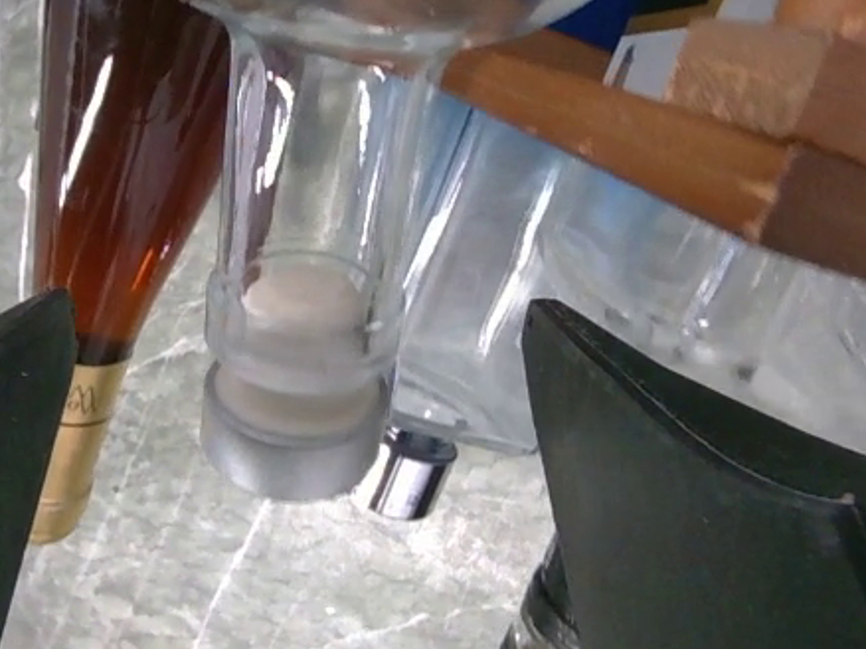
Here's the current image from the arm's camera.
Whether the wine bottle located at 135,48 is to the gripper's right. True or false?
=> false
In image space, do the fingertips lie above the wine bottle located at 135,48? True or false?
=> false
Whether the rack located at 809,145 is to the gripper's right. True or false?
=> true
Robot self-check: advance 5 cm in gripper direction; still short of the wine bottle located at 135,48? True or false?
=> true
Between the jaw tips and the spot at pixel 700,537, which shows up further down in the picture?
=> the spot at pixel 700,537
